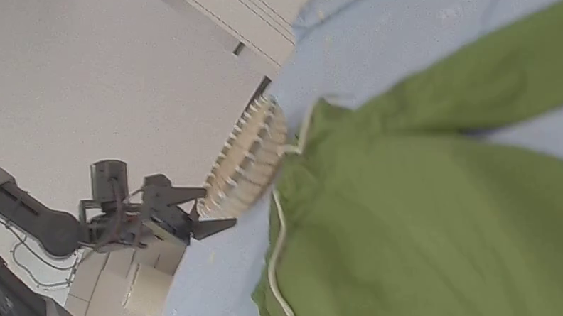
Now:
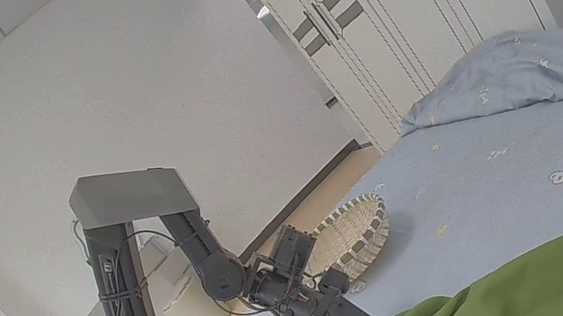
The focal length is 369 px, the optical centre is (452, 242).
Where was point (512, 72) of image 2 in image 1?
out of view
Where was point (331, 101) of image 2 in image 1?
[238, 47]
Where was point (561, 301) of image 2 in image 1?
[449, 111]
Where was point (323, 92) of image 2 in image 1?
[226, 40]
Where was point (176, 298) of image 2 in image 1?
[130, 291]
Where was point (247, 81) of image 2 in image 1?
[139, 49]
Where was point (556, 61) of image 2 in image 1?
out of view
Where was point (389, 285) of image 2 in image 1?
hidden
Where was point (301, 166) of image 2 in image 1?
[219, 120]
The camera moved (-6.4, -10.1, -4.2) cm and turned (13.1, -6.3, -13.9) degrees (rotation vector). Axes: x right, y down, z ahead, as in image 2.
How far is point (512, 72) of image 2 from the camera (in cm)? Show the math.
In image 1: out of view, so can't triangulate
Depth by eye ≈ 97.1 cm
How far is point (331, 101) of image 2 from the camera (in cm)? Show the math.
In image 1: (238, 47)
Lens distortion: too large to triangulate
Depth by eye ≈ 364.5 cm
